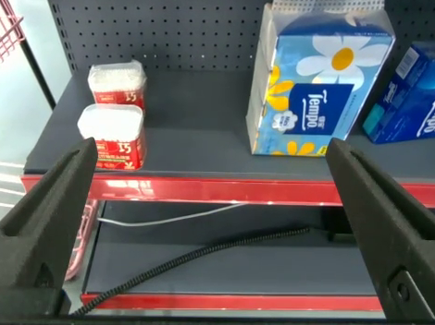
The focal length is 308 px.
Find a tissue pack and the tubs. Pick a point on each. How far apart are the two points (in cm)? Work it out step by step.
Tissue pack: at (322, 80), depth ≈ 39.7 cm
Tubs: at (112, 135), depth ≈ 43.2 cm
Gap in the image plane ≈ 28.9 cm
Depth gap = 43.2 - 39.7 = 3.5 cm
Straight-line distance = √(gap in the image plane² + depth gap²) = √(28.9² + 3.5²) = 29.1 cm
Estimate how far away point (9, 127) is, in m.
1.307
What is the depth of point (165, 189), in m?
0.484
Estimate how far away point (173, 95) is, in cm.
62.5
